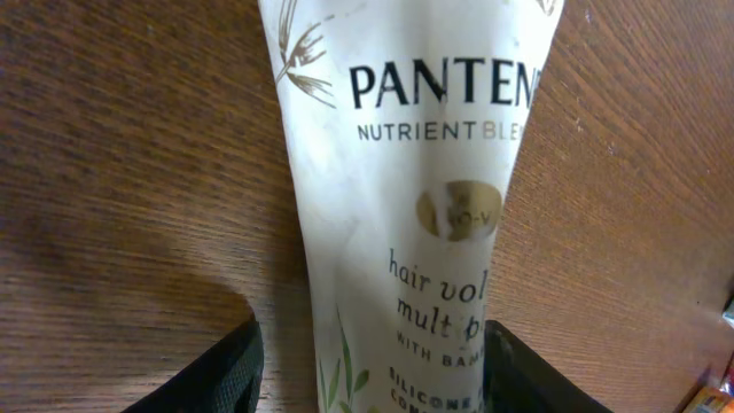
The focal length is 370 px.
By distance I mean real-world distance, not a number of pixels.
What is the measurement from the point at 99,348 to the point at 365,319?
5.7 centimetres

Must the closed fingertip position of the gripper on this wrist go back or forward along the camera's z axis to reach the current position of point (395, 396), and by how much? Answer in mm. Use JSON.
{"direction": "back", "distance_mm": 19}

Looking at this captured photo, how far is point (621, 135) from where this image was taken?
0.16m

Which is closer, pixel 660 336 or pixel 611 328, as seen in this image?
pixel 611 328

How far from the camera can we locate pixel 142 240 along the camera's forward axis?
78 mm

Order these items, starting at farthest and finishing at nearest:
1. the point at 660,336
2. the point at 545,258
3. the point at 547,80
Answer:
1. the point at 660,336
2. the point at 545,258
3. the point at 547,80

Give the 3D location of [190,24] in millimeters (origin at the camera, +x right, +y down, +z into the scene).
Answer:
(-34, -36, 73)

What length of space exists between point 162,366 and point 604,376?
0.804 feet

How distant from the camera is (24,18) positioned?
0.200 ft

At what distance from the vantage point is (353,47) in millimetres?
63

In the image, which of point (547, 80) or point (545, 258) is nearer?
point (547, 80)

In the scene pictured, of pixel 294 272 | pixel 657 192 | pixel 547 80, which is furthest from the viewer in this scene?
pixel 657 192

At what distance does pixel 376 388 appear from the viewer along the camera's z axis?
7.9cm

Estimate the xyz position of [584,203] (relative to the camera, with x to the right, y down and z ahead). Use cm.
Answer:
(9.6, -0.1, 16.1)

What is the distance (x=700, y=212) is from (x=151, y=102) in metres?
0.30

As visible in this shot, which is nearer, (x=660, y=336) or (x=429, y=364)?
(x=429, y=364)

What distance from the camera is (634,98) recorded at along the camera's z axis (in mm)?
161

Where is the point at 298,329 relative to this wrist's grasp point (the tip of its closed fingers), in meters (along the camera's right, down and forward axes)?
(-0.018, 0.000, 0.008)

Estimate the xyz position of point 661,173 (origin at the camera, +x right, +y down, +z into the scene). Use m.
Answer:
(0.155, -0.016, 0.192)

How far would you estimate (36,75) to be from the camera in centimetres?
6.3

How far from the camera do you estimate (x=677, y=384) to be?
0.30 m

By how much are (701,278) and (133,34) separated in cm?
35.9

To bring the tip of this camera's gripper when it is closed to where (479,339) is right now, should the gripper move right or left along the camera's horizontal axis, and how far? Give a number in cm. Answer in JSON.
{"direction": "right", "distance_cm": 2.3}

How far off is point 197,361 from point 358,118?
0.181ft

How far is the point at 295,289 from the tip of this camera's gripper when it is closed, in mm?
22

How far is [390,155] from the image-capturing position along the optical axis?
64 millimetres

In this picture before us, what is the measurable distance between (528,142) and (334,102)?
0.09m
